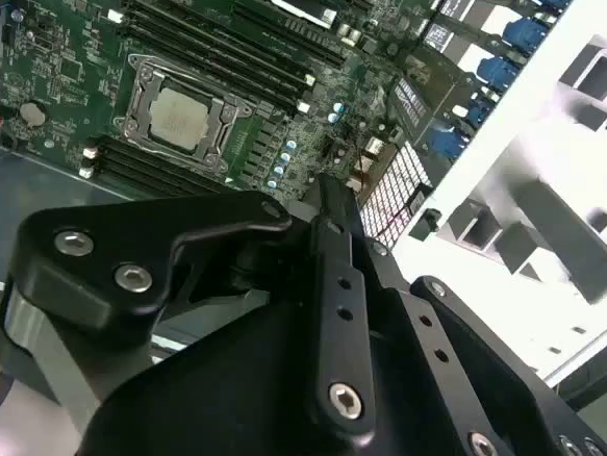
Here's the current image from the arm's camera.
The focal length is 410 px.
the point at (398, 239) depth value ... 22 centimetres
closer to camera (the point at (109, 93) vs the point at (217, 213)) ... the point at (217, 213)
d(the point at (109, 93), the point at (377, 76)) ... 22 centimetres
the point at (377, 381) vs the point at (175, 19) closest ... the point at (377, 381)
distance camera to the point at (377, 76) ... 32 centimetres
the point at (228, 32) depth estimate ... 30 centimetres
